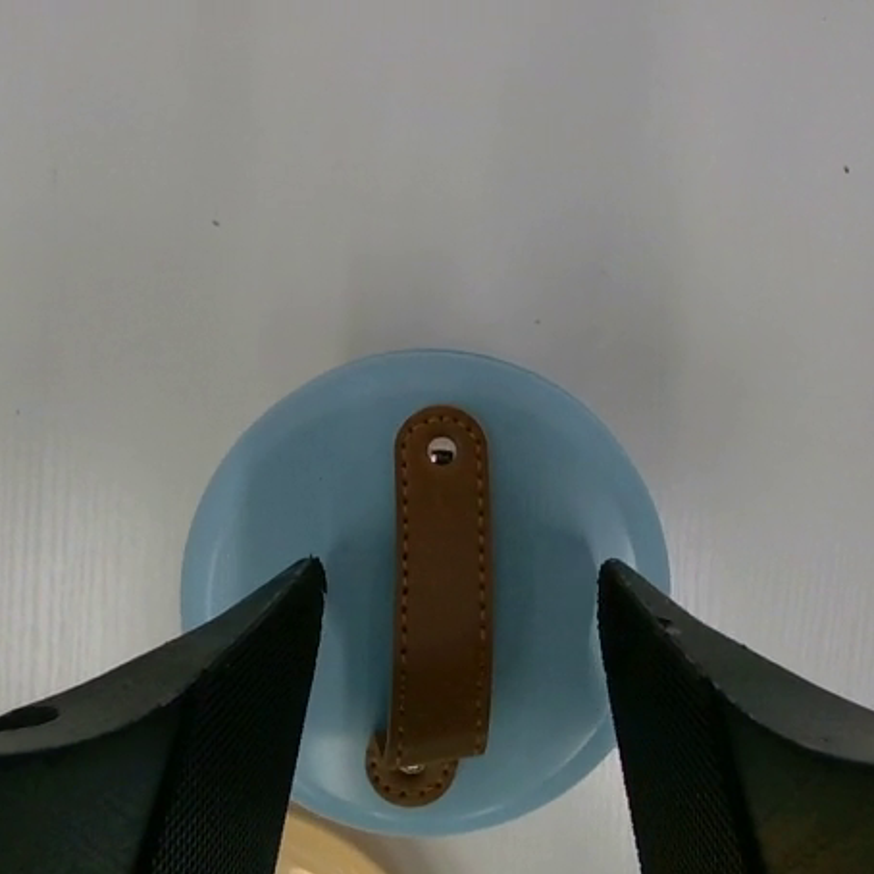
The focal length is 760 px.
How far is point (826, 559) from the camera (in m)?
0.334
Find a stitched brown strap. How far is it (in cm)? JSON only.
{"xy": [441, 653], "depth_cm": 14.7}
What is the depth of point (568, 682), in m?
0.164
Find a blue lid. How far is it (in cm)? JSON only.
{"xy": [305, 486], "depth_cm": 16.0}
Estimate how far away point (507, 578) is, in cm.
16.0
